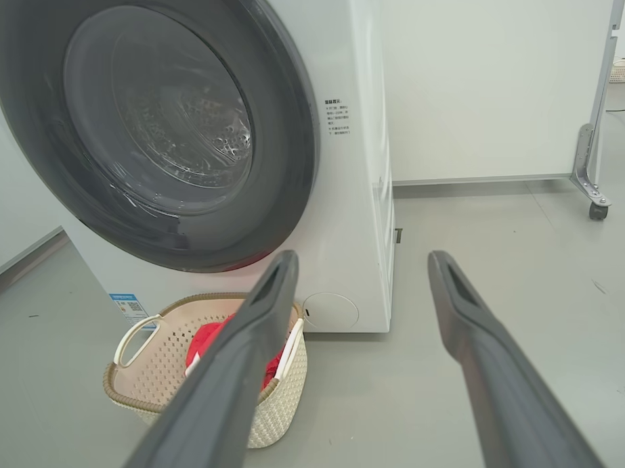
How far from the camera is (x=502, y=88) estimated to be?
35.08 inches

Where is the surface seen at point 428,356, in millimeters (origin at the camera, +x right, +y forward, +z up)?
(217, 590, -230)

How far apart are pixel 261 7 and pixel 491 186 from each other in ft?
3.302

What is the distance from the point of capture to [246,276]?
611 millimetres

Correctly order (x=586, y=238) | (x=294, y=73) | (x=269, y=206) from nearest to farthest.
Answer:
(x=294, y=73), (x=269, y=206), (x=586, y=238)

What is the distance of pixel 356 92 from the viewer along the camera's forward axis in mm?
417

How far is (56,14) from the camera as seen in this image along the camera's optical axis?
1.496 feet

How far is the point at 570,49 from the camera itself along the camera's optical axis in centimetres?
80.2

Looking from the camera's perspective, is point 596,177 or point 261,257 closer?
point 261,257

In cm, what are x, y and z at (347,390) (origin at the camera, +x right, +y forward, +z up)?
(6.1, 56.5, -27.7)

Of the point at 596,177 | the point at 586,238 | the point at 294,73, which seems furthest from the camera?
the point at 596,177

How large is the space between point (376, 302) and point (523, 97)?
0.758 metres

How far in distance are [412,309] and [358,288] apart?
19.9 centimetres

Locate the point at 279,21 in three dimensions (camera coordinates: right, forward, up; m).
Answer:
(-0.038, 0.405, 0.247)

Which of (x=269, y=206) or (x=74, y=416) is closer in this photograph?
(x=269, y=206)

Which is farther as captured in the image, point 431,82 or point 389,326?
point 431,82

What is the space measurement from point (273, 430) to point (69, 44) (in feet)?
2.024

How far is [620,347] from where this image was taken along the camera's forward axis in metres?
0.504

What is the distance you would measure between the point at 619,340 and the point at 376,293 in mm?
451

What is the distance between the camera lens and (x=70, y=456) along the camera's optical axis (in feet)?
1.857

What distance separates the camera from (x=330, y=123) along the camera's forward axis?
441mm

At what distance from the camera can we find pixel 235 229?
1.730ft

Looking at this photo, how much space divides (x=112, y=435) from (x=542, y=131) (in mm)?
1260
